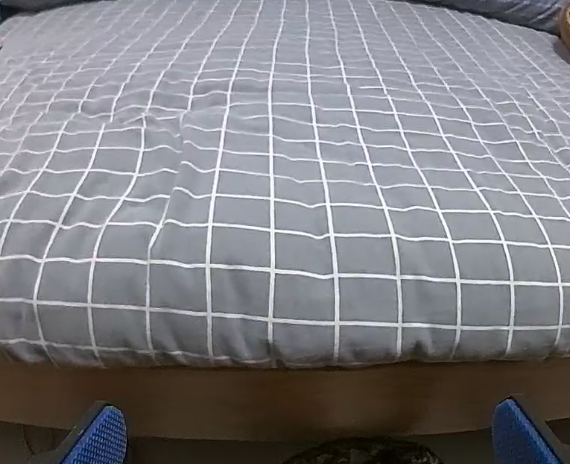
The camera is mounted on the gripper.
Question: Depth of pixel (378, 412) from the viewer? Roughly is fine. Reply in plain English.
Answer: From the lens, pixel (378, 412) is about 45 cm away.

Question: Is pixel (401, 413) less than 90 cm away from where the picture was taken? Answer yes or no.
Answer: yes

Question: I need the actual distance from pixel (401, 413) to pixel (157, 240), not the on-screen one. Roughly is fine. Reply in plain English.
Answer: The estimated distance from pixel (157, 240) to pixel (401, 413) is 31 cm.

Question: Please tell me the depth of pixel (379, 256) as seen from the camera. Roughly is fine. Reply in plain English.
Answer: The depth of pixel (379, 256) is 35 cm.

